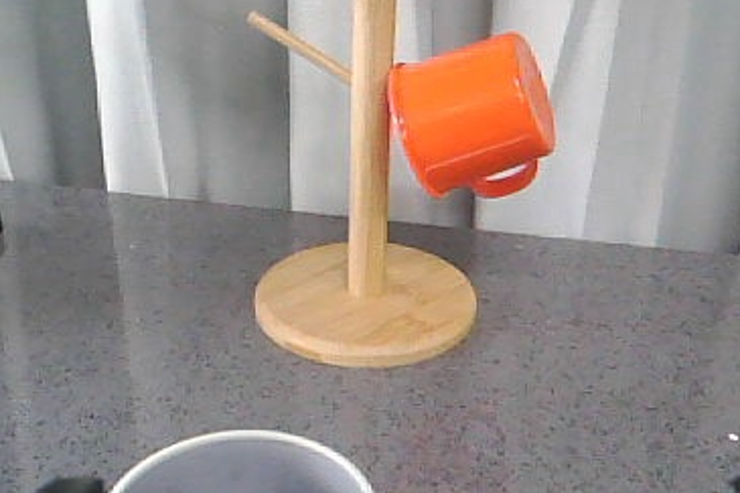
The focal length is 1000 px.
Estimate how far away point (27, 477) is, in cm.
45.7
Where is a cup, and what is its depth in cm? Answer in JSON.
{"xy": [469, 110], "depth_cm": 50.5}
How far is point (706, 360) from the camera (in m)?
0.564
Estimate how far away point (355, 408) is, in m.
0.511
